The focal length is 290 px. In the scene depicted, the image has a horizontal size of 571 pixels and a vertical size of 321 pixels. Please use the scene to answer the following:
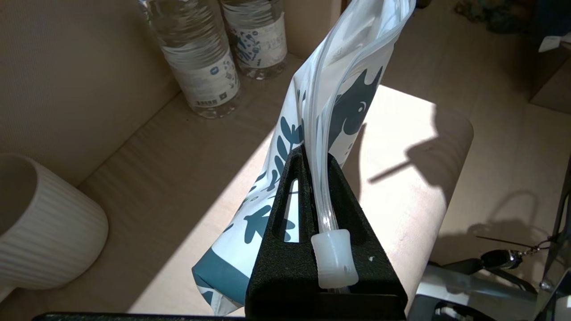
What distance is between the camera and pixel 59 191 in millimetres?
233

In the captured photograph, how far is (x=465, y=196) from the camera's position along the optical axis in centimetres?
103.2

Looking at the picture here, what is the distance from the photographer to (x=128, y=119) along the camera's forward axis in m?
0.340

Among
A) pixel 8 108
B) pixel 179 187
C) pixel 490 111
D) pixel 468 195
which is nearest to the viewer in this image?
pixel 8 108

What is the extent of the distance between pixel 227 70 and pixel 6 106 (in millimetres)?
193

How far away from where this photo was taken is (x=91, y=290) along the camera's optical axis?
0.261 m

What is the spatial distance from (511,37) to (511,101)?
1.519 feet

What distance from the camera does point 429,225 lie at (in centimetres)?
27.7

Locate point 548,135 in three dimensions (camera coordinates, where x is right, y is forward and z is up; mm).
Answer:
(1029, 1133, 120)

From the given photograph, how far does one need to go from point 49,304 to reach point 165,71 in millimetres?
267

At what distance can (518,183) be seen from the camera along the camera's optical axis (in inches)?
41.00

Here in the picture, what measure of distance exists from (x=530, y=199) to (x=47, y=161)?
131.6 centimetres

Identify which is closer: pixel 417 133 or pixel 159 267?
pixel 159 267

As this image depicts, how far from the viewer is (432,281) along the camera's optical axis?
0.695 metres

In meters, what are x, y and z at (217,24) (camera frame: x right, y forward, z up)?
(-0.068, 0.283, 0.139)

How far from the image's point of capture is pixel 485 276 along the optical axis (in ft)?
2.364

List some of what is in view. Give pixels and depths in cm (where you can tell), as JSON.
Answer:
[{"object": "ribbed white cup", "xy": [45, 232], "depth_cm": 21.6}, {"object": "printed bag", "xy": [339, 102]}]

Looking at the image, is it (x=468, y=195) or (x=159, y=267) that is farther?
(x=468, y=195)
